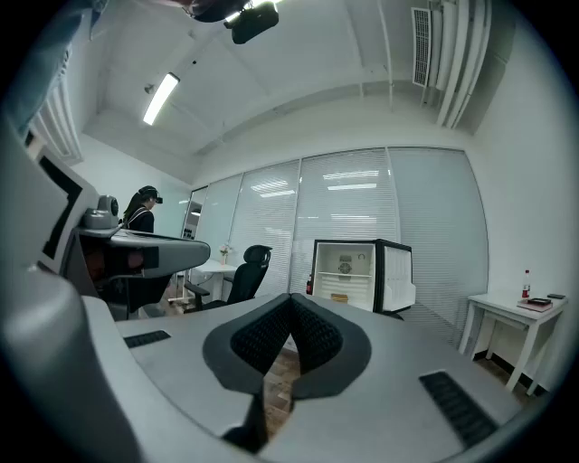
<question>What's the front-to-back distance from point (x=251, y=320) to point (x=232, y=222), relative to the camera?</question>
<answer>Approximately 202.6 cm.</answer>
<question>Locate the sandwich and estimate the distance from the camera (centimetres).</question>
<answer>I'd need a view that shows the sandwich, and this one doesn't.</answer>
<question>How much distance separates the camera from point (x=328, y=334)?</question>
<answer>Approximately 6.4 cm.</answer>
<question>The fridge seen at (x=352, y=270) from point (x=261, y=278), distance?</question>
<answer>About 79.9 cm.</answer>
